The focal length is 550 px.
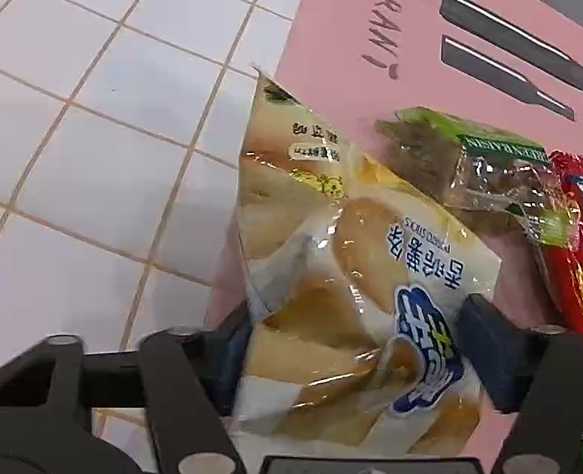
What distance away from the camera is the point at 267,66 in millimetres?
229

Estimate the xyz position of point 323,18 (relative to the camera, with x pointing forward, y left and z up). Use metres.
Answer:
(0.258, -0.014, 0.108)

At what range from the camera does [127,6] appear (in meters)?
0.217

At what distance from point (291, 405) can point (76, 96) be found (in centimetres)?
13.8

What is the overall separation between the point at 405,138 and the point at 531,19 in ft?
0.737

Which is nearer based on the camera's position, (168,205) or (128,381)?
(128,381)

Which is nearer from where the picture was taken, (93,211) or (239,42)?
(93,211)

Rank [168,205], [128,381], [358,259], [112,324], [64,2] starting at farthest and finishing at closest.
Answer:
[64,2]
[168,205]
[112,324]
[358,259]
[128,381]

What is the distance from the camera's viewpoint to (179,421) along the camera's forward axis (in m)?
0.075

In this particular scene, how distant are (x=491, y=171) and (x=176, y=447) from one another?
0.154 meters

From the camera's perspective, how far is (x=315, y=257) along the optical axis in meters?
0.122

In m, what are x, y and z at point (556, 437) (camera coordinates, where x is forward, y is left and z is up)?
(0.065, -0.035, -0.028)

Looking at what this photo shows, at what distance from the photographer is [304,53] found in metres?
0.241

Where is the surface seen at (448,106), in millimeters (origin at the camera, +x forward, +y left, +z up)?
(259, -77, 64)

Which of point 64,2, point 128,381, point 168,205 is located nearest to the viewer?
point 128,381

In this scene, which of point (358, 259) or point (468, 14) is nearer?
point (358, 259)

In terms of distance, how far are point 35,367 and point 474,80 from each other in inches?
10.33

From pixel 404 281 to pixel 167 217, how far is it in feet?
0.278

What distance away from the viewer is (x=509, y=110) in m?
0.277

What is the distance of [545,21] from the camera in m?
0.356

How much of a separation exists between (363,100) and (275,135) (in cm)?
10.3

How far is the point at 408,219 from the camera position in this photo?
141mm

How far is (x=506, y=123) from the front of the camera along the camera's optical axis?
271 millimetres
